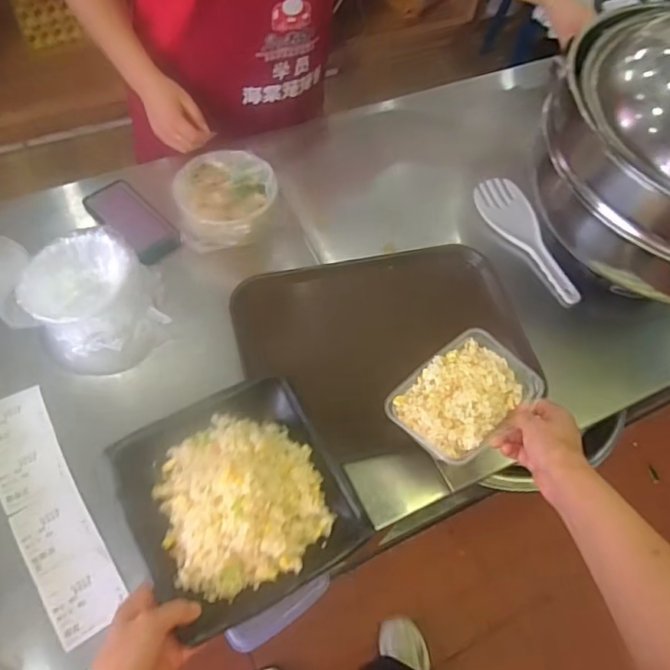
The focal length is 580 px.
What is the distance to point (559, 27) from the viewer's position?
98.1 cm

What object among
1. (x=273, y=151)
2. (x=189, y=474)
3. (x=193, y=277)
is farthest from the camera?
(x=273, y=151)

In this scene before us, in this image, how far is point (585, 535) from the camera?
1.699 feet

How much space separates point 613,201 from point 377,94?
6.532 feet

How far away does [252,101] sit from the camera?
977 mm

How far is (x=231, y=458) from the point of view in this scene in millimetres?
567

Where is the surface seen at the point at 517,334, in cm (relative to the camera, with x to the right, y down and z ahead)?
(26.3, -0.1, 84.1)

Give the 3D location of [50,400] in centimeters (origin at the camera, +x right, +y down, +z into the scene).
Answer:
(-36.2, 8.4, 74.2)

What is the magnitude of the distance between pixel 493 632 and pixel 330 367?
0.81m

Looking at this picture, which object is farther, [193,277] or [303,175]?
[303,175]

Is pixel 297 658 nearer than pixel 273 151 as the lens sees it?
No

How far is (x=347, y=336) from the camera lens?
36.39 inches

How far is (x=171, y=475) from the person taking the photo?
60.5 centimetres

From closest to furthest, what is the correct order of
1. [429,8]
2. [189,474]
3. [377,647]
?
[189,474], [377,647], [429,8]

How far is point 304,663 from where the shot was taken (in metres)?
1.32

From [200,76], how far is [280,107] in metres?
0.15

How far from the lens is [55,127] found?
2292 millimetres

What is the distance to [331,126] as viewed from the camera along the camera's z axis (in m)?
1.12

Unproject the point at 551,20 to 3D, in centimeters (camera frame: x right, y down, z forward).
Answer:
(36.5, -53.1, 98.1)

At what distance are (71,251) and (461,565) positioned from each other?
1.08 m

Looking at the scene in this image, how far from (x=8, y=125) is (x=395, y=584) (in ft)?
6.92

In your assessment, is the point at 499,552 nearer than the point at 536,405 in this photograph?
No

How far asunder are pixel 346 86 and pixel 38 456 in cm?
213.0
